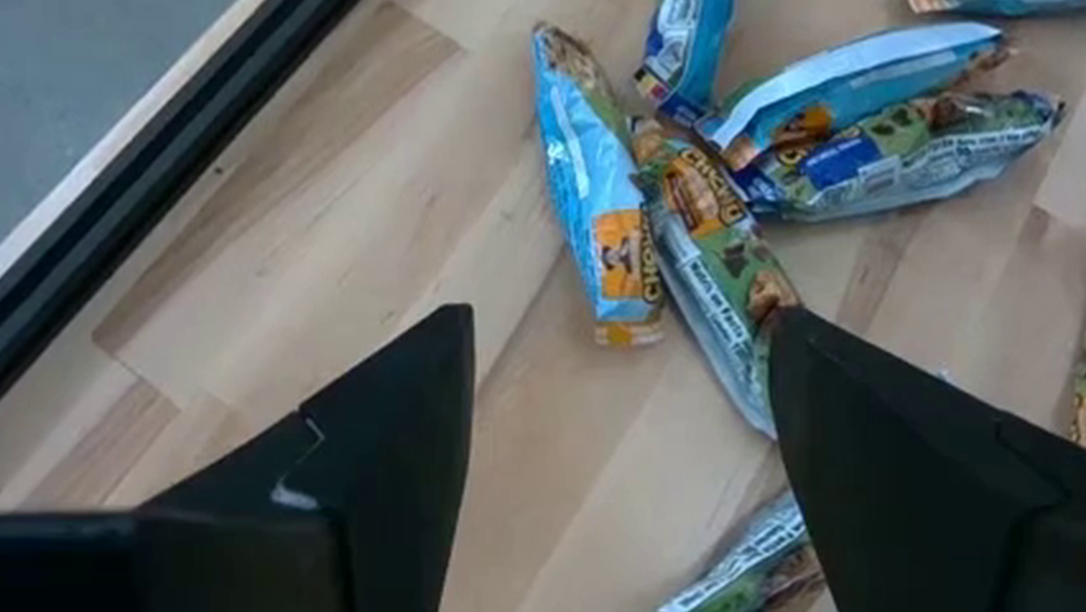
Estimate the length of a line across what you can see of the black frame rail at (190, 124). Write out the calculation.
True size ≈ 2.4 cm
Endpoints: (169, 103), (218, 151)
Size in the image = √((218 − 169)² + (151 − 103)²) = 69 px
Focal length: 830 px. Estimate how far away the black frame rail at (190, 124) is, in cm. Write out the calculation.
Distance = focal length × true size ÷ size in the image = 830 × 2.4 ÷ 69 = 28.9 cm
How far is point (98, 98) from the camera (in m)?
1.257
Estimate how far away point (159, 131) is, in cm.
30.2
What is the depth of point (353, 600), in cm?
6.1
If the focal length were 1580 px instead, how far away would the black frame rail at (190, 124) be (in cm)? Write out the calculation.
Distance = focal length × true size ÷ size in the image = 1580 × 2.4 ÷ 69 = 55.0 cm
